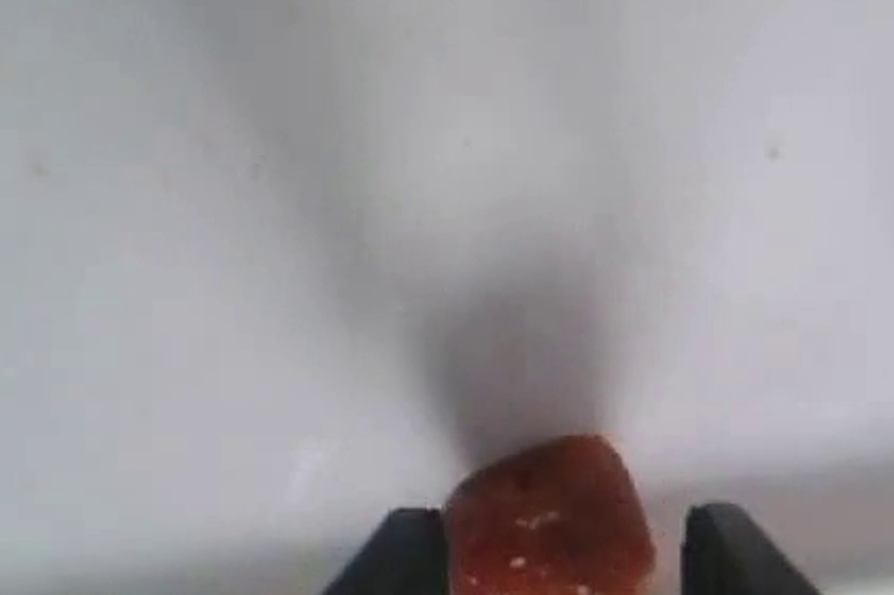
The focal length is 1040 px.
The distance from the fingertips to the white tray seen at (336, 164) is 2in.
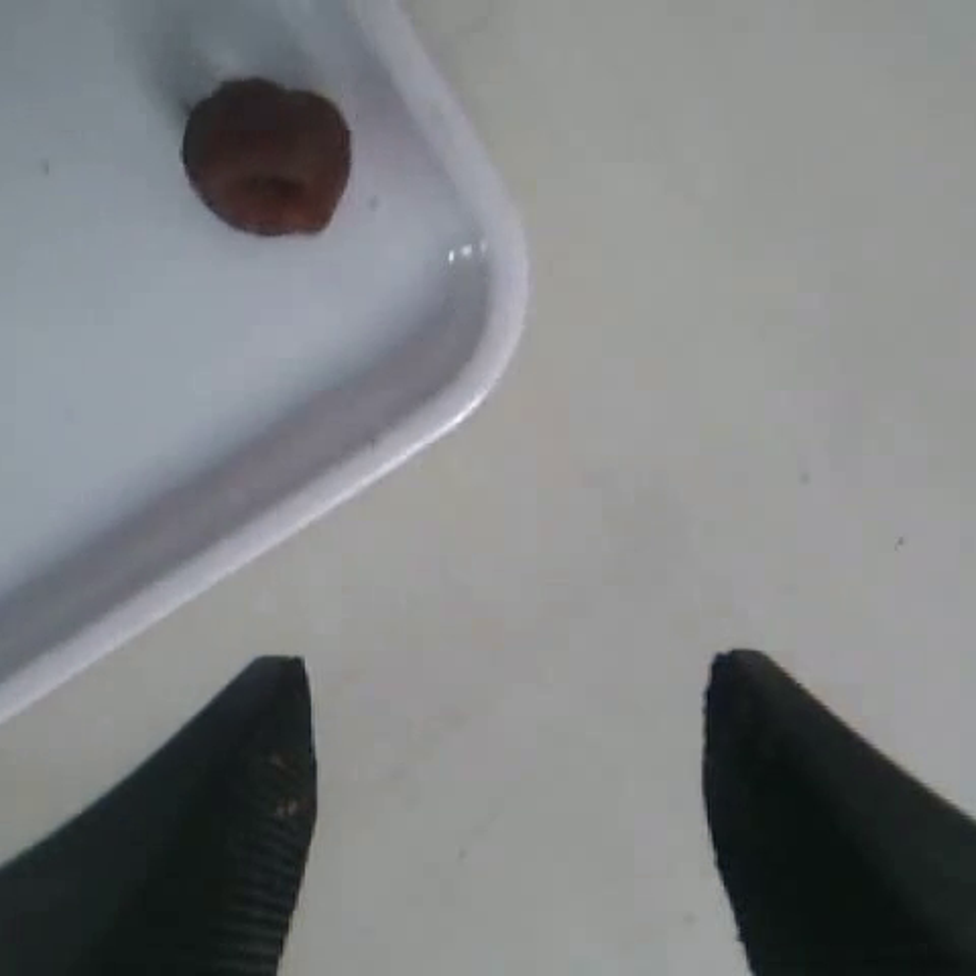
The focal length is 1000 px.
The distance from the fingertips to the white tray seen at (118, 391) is 4in.
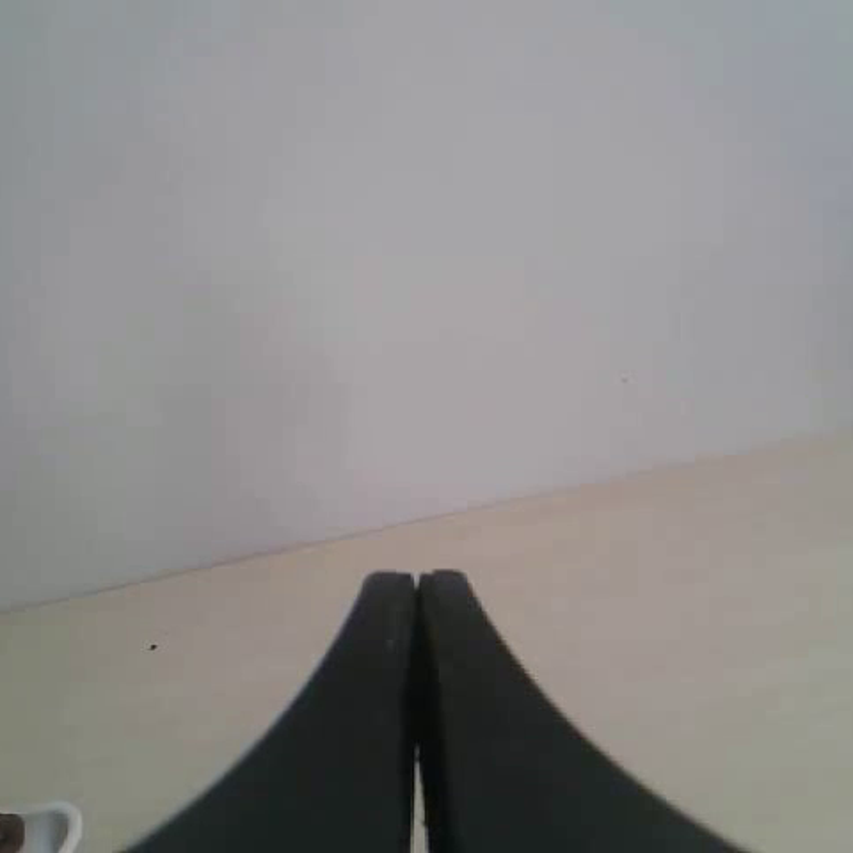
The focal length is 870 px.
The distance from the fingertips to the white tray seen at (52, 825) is 17in.
